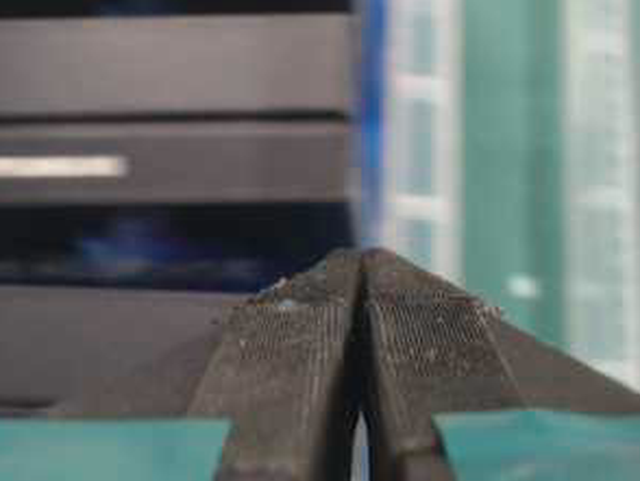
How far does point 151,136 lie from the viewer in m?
0.350

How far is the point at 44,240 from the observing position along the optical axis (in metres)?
0.360

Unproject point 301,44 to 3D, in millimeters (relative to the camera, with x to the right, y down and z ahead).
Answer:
(-5, -51, 360)

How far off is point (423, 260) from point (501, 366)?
182 millimetres

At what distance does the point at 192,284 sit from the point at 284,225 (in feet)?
0.131

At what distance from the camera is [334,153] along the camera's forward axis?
0.346 meters

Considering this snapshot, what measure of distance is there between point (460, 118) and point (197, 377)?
383 mm

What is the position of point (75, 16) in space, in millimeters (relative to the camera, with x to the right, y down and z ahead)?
(-69, -64, 393)

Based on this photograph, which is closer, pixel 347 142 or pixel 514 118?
pixel 347 142

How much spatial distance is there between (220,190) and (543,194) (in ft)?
0.515

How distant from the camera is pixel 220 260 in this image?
0.366m

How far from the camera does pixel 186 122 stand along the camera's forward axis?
35.4 centimetres

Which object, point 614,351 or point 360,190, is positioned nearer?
point 360,190

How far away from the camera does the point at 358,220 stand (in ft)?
1.150

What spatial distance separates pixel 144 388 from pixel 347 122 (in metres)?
0.253

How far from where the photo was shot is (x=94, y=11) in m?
0.390

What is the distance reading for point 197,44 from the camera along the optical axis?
0.361 metres

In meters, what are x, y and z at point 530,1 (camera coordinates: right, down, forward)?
(0.076, -0.086, 0.498)

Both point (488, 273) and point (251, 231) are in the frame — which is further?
point (488, 273)

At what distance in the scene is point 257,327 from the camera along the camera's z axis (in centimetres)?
11.8

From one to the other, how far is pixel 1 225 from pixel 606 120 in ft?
0.706
